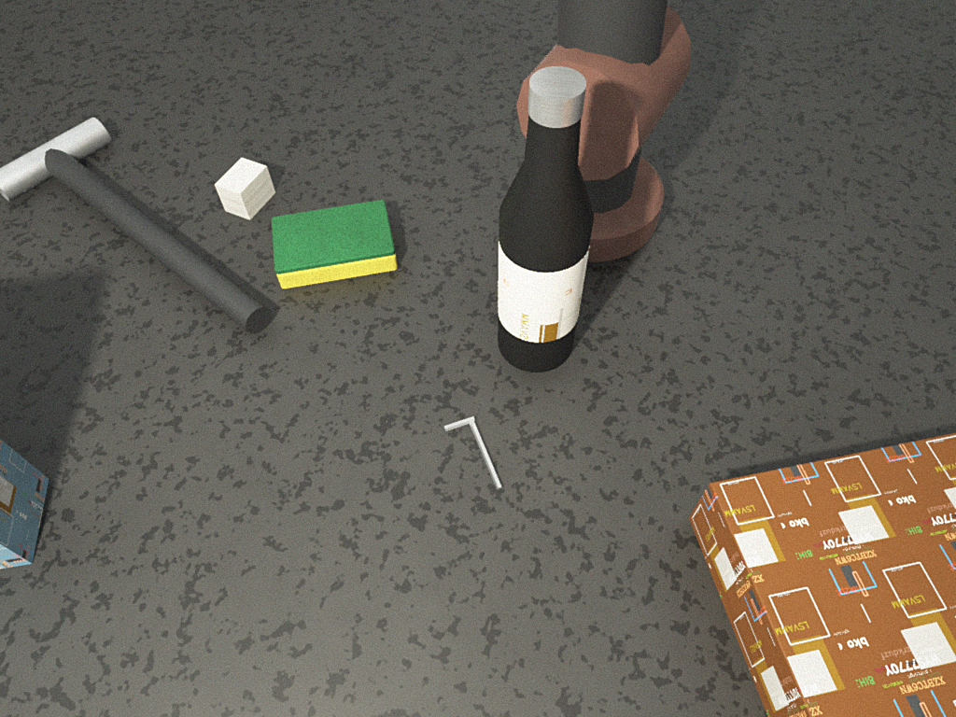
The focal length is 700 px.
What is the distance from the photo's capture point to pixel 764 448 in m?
0.504

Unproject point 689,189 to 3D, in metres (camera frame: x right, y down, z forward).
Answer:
(0.198, -0.158, 0.658)

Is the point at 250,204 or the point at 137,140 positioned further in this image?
the point at 137,140

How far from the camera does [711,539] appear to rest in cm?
44.1

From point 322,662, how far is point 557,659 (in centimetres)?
14.2

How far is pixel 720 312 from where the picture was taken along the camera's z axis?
575 mm

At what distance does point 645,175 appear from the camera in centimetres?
61.9

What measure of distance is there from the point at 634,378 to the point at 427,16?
0.544m

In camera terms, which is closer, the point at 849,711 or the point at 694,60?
the point at 849,711

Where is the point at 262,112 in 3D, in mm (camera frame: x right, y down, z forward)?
(-224, -256, 734)

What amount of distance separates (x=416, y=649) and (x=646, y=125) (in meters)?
0.382

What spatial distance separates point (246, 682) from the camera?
0.421m

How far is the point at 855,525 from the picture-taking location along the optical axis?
0.411 m

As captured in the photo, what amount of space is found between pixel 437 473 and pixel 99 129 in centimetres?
49.6

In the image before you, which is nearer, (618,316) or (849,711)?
(849,711)

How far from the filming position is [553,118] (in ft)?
1.219

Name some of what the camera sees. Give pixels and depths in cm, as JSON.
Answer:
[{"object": "bottle", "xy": [545, 229], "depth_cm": 42.3}, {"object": "hammer", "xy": [128, 218], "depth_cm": 61.2}]

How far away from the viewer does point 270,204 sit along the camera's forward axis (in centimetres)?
65.5
